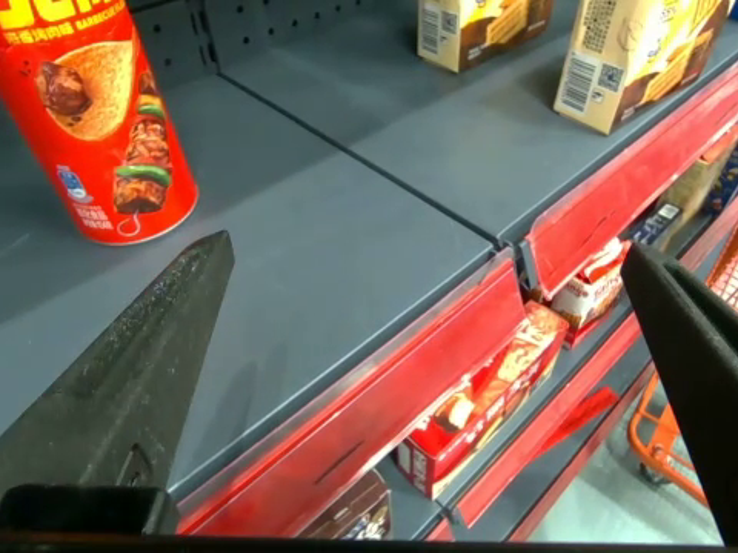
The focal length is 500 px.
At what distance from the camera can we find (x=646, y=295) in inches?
4.39

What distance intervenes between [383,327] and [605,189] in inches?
6.95

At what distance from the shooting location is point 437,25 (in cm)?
36.9

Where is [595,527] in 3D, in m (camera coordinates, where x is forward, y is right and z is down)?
(0.967, 0.444, 0.492)

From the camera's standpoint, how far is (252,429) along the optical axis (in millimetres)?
194

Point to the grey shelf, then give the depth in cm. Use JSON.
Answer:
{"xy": [355, 200], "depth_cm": 28.5}

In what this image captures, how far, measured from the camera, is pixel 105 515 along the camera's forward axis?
6.8 centimetres

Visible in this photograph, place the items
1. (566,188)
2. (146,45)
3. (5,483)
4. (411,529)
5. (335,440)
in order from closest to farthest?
(5,483), (335,440), (566,188), (146,45), (411,529)

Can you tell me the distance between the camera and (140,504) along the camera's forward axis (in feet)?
0.23

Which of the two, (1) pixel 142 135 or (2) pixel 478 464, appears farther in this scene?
(2) pixel 478 464

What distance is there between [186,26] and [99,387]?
13.90 inches

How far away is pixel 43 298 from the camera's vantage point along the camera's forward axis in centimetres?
24.6

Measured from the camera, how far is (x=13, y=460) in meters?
0.07

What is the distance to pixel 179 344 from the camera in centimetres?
10.0

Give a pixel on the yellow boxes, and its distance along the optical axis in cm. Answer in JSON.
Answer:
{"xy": [634, 56], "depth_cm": 29.2}

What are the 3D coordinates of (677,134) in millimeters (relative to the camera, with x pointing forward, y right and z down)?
(343, 213, -99)

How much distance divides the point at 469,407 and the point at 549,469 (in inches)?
20.54

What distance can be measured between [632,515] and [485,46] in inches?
38.79

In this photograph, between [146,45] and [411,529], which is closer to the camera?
[146,45]
